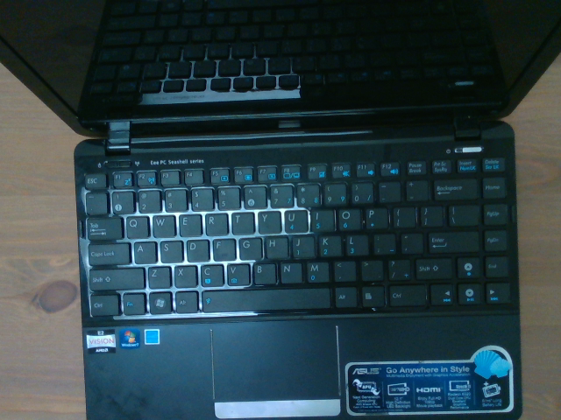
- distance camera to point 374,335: 304 millimetres.
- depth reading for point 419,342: 302 millimetres.
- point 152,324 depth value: 309 millimetres.
